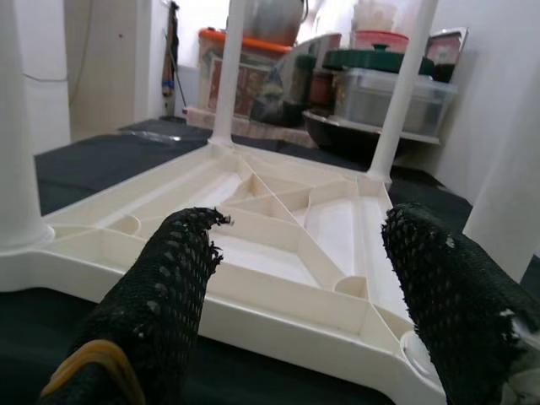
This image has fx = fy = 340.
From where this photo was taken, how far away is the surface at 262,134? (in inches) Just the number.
49.5
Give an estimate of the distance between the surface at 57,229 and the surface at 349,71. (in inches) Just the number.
31.7
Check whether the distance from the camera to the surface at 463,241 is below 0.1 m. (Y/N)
Y
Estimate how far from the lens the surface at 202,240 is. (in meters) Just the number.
0.088
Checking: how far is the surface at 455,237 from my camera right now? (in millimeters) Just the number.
75
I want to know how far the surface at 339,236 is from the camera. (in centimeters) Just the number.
42.6
